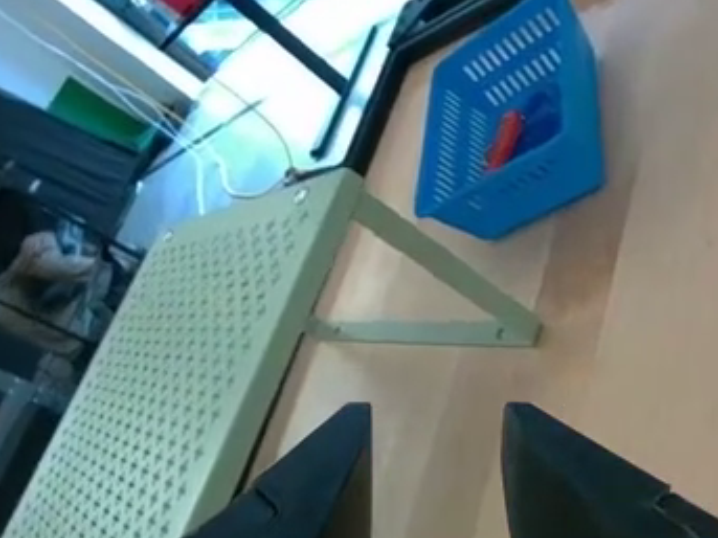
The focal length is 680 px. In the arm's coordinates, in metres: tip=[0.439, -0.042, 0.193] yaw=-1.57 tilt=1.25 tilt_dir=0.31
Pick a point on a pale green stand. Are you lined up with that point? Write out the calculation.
Pale green stand: at (199, 415)
Spot straight below the gripper: below the image
Error right in the image ≈ -0.166 m
Error up in the image ≈ 0.114 m
Image right, in the arm's axes = (cos(yaw), sin(yaw)) = (cos(-1.57), sin(-1.57)) = (0.001, -1.000)
Image up, in the arm's axes = (-sin(yaw), cos(yaw)) = (1.000, 0.001)
Move = error right * image right + error up * image up = -0.166 * (0.001, -1.000) + 0.114 * (1.000, 0.001) = (0.114, 0.166) m
Goal = tip + move = (0.439, -0.042) + (0.114, 0.166) = (0.553, 0.124) m
Length of the move = sqrt(0.114^2 + 0.166^2) = 0.201 m
Lined up (within 0.02 m)? 0.201 >= 0.02, so no
